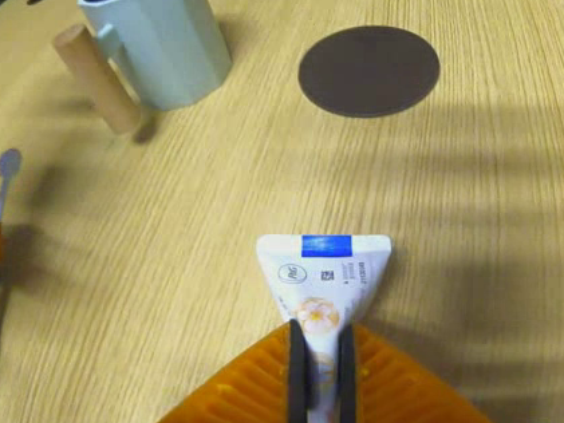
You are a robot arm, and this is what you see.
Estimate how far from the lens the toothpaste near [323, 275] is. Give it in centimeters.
The depth is 16.0 cm.
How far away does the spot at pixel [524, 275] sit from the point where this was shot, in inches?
Estimated at 6.6 in.
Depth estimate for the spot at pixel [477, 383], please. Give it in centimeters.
15.1 cm or so.
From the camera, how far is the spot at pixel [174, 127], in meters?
About 0.265 m from the camera.
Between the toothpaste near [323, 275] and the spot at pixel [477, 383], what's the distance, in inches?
I'd say 3.3 in.
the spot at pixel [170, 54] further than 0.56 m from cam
no
